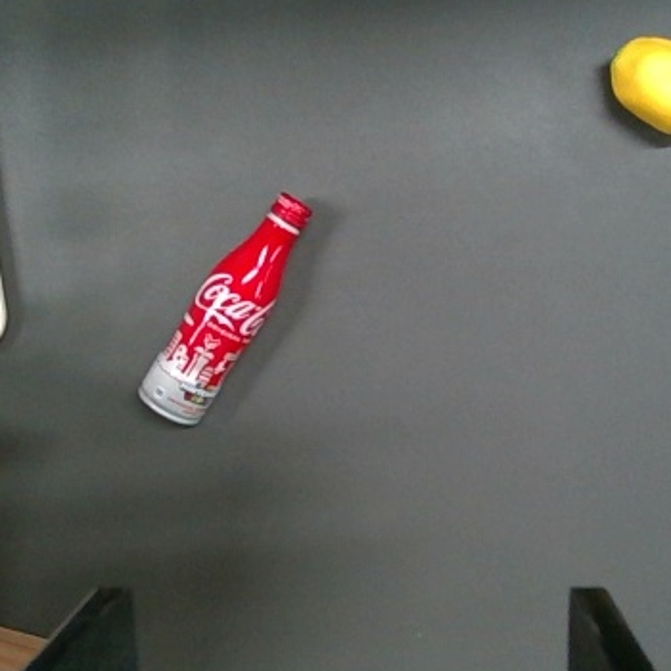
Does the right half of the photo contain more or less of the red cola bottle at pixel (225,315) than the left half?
less
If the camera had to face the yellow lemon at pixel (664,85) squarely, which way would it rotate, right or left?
right
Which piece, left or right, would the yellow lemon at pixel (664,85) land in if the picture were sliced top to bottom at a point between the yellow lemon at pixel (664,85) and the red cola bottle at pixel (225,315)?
right
